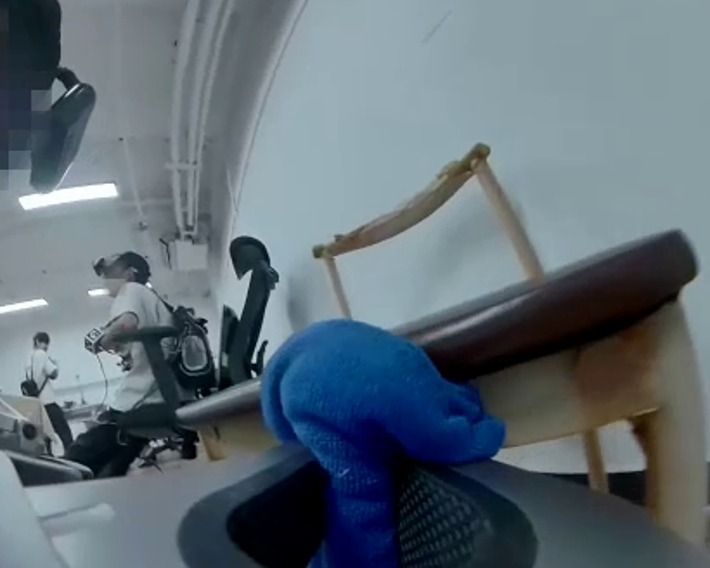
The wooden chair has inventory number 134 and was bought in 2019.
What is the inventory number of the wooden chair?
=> 134
How far does the point at [582, 132] lie from the point of view of this shot in millimetres? Leave out the unit.
=> 303
Which is more close to camera, the point at [551, 180] or the point at [316, 217]?
=> point at [551, 180]
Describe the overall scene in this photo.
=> A tilted view shows a white-walled room with a wooden chair with a dark seat, and a bright blue cloth draped in the foreground. On the left, two people in light tops are in the background, one of them wearing a backpack. Pipes run along the ceiling, which has bright strip lights.
Which sits in front relative to the camera, the point at [525, 194] or the blue cloth seen at [366, 416]?
=> blue cloth seen at [366, 416]
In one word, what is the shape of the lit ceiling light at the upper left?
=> Rectangular
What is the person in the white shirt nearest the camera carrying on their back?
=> A backpack
What's the distance to the point at [549, 361] from the camera position in millimetres? Leave out the unit.
=> 84
